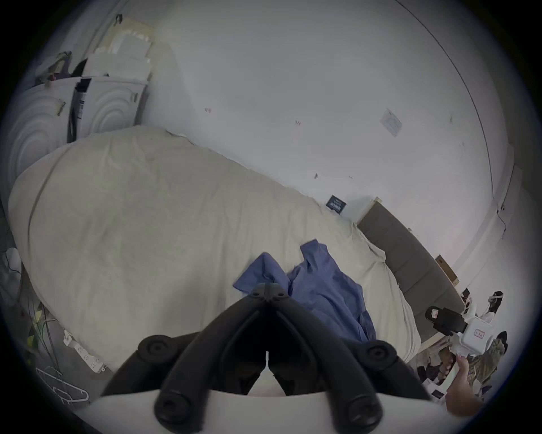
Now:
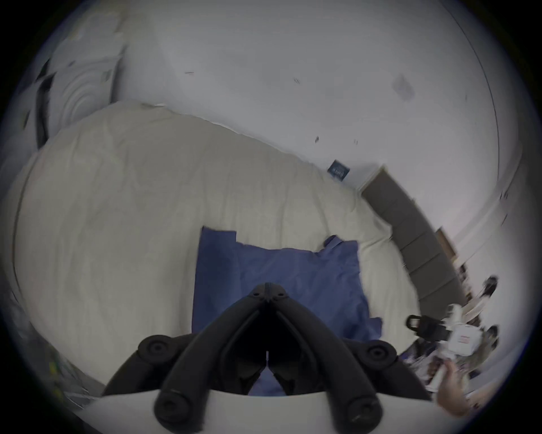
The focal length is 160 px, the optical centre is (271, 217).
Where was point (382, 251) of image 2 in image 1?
[376, 272]
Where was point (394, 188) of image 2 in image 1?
[387, 217]
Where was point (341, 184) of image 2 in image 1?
[339, 216]
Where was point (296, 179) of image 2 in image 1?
[297, 209]
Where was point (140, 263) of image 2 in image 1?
[169, 249]
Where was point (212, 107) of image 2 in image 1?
[227, 144]
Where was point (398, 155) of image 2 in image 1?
[390, 188]
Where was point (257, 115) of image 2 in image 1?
[264, 154]
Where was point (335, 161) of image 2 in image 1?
[332, 196]
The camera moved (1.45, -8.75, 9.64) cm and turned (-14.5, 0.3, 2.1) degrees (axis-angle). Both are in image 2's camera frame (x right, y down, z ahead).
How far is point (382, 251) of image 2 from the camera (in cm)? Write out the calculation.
In image 1: (376, 272)
Lens distortion: too large to triangulate
Depth by eye ≈ 68.7 cm
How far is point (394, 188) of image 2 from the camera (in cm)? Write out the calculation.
In image 1: (387, 217)
Lens distortion: too large to triangulate
Depth by eye ≈ 92.0 cm
